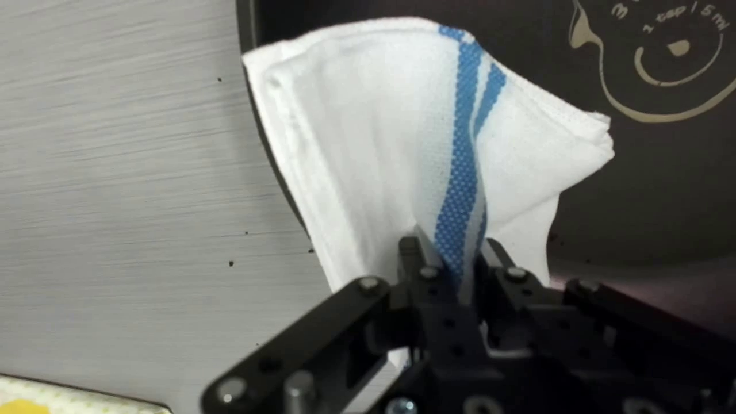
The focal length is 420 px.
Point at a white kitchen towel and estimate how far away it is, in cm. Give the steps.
Location: (420, 140)
Edge pixels: (274, 157), (611, 145)
Size in pixels = sqrt((611 - 274)**2 + (157 - 145)**2) = 337 px
Real size ~ 13.3 cm
Depth = focal length * real size / size in pixels = 420 * 13.3 / 337 = 16.6 cm
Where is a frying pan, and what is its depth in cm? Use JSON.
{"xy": [632, 58], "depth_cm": 17.2}
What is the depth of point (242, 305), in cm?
29.9
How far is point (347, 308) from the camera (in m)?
0.108
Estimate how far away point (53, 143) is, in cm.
25.4
